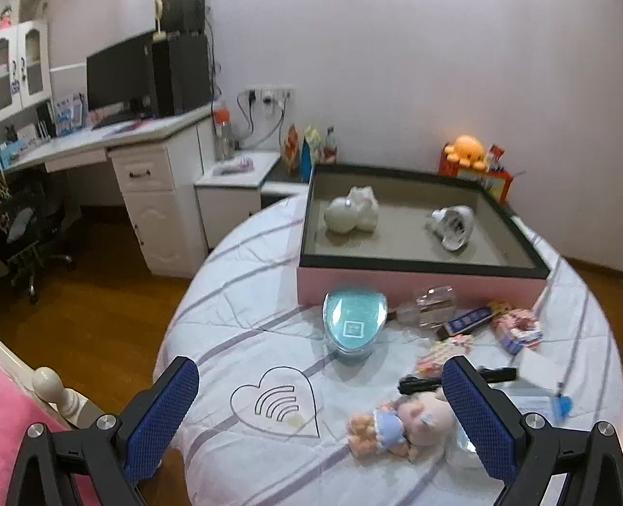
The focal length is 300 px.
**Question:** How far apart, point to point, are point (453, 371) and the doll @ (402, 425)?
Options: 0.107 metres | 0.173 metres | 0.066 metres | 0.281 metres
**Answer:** 0.107 metres

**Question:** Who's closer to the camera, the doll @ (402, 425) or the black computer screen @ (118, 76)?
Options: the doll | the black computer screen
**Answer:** the doll

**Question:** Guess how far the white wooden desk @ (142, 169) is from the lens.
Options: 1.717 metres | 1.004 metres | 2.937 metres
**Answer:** 1.004 metres

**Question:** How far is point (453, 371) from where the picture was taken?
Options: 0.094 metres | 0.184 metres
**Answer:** 0.094 metres

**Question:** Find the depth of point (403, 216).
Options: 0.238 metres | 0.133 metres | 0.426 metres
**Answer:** 0.426 metres

